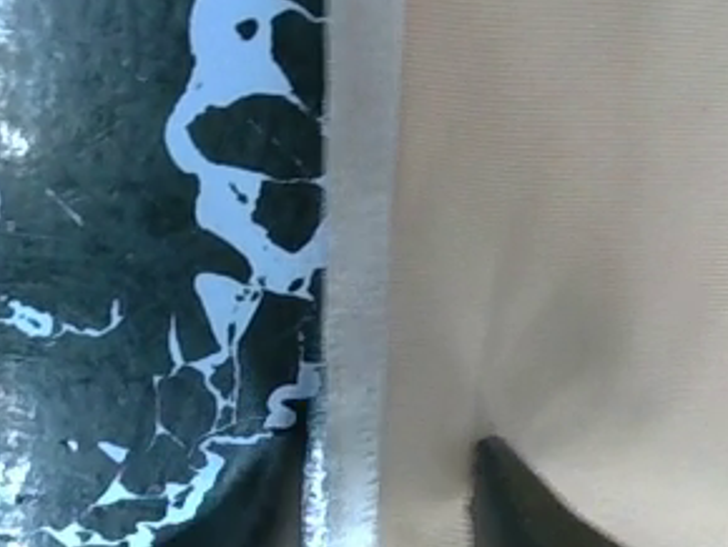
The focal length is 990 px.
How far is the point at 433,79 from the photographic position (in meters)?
0.12

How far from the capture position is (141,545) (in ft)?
0.53

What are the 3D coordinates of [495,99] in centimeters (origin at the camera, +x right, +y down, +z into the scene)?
(1.6, -2.1, 11.9)

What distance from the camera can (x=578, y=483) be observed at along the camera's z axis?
15.2cm

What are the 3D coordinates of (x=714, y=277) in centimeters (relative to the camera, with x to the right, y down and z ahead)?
(4.7, 0.1, 13.1)

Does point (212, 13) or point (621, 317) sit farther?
point (621, 317)

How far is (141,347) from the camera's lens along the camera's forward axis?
14.0 cm

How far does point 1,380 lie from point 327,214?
0.181ft

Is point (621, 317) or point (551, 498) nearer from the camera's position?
point (551, 498)

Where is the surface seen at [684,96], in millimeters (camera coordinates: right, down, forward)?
(38, -21, 118)

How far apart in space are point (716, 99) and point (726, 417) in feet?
0.17

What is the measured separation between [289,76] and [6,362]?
60mm

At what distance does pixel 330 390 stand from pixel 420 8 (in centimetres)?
5.6

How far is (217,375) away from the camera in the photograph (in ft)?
0.47

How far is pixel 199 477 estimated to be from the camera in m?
0.15

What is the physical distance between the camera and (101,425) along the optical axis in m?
0.15

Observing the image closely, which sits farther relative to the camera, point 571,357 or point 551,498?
point 571,357

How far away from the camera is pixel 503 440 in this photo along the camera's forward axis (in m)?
0.15

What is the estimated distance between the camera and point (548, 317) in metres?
0.14

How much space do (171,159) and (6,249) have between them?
2.7 centimetres

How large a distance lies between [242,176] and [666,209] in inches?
2.14
